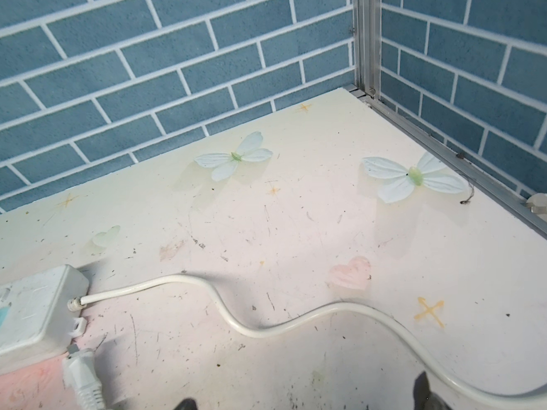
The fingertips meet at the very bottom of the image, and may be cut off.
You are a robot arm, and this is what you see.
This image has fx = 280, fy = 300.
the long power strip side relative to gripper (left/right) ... left
